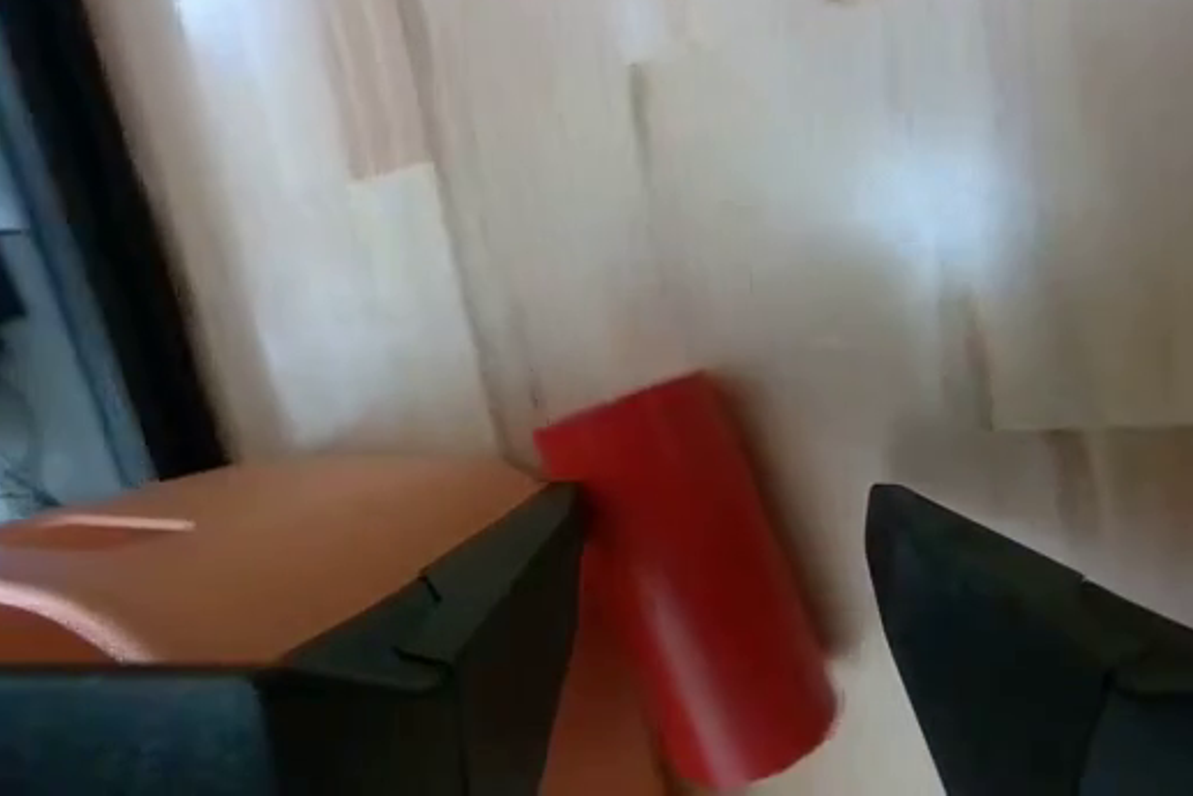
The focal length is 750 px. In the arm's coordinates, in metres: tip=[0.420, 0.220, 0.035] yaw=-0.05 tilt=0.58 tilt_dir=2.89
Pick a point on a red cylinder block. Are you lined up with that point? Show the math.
Red cylinder block: at (691, 580)
Where the gripper would land: (738, 514)
Offset right in the picture ~ -0.005 m
Offset up in the picture ~ -0.009 m
Picture right, in the arm's axes = (cos(yaw), sin(yaw)) = (cos(-0.05), sin(-0.05)) = (0.999, -0.050)
Picture up, in the arm's axes = (-sin(yaw), cos(yaw)) = (0.050, 0.999)
Move = offset right * picture right + offset up * picture up = -0.005 * (0.999, -0.050) + (-0.009) * (0.050, 0.999) = (-0.005, -0.009) m
Target = tip + move = (0.420, 0.220) + (-0.005, -0.009) = (0.415, 0.211) m
Distance to move = sqrt((-0.005)**2 + (-0.009)**2) = 0.010 m
Lined up (within 0.02 m)? 0.010 < 0.02, so yes
